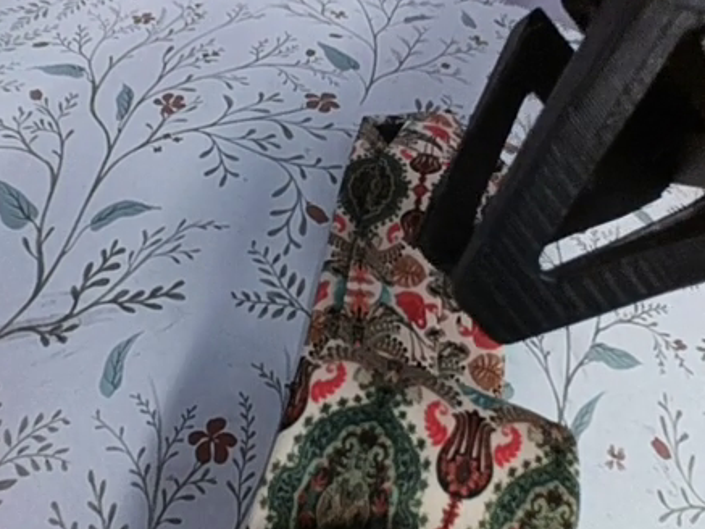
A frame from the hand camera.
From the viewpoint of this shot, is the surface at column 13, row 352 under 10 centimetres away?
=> No
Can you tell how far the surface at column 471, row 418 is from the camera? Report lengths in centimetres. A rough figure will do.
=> 10 centimetres
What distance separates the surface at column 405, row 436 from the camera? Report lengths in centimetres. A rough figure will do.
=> 10 centimetres
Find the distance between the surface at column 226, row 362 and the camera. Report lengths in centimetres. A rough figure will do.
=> 17 centimetres
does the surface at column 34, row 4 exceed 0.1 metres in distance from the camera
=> Yes
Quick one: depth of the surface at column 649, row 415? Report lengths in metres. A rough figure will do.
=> 0.19 metres
